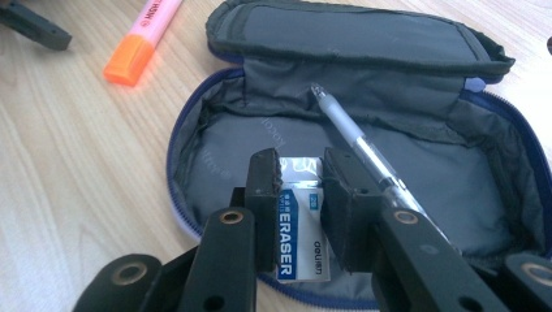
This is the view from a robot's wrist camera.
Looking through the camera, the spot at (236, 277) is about 5.3 centimeters away.
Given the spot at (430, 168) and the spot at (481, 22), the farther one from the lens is the spot at (481, 22).
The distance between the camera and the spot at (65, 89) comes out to 22.1 centimeters.
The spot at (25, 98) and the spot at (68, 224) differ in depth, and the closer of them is the spot at (68, 224).
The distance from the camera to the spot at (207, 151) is 18.8 centimeters.
